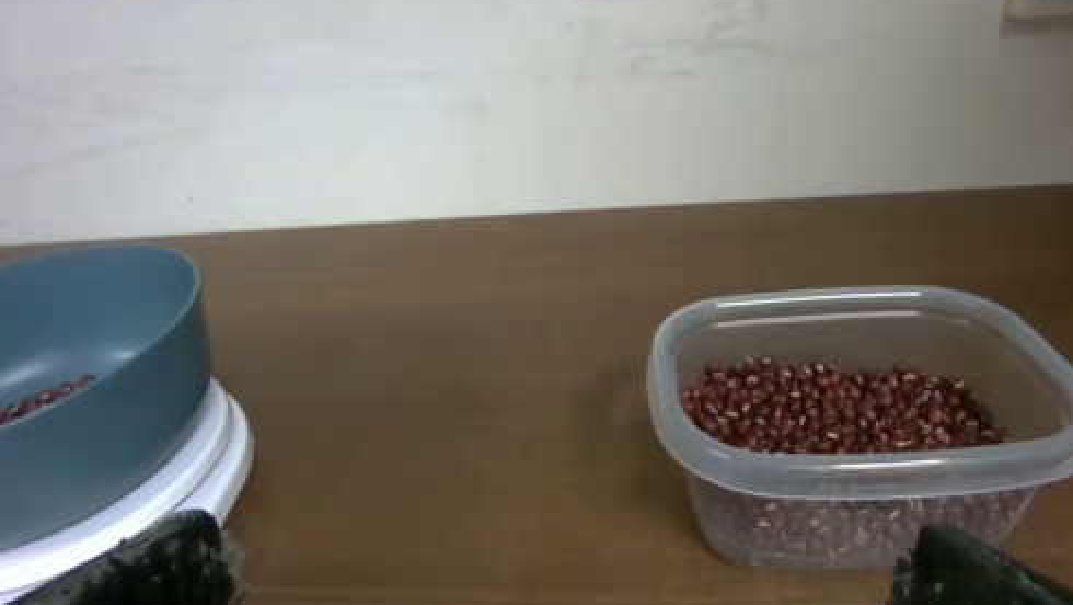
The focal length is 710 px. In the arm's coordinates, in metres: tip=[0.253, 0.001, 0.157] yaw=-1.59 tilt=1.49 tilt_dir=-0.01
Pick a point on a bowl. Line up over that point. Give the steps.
Bowl: at (1, 334)
Spot straight below the gripper: below the picture
Gap right in the picture ~ -0.302 m
Gap up in the picture ~ 0.232 m
Picture right, in the arm's axes = (cos(yaw), sin(yaw)) = (cos(-1.59), sin(-1.59)) = (-0.019, -1.000)
Picture up, in the arm's axes = (-sin(yaw), cos(yaw)) = (1.000, -0.019)
Move = gap right * picture right + gap up * picture up = -0.302 * (-0.019, -1.000) + 0.232 * (1.000, -0.019) = (0.238, 0.298) m
New position = tip + move = (0.253, 0.001) + (0.238, 0.298) = (0.491, 0.299) m
Length of the move = sqrt(0.238**2 + 0.298**2) = 0.381 m
Lined up already (within 0.02 m)? 0.381 >= 0.02, so no
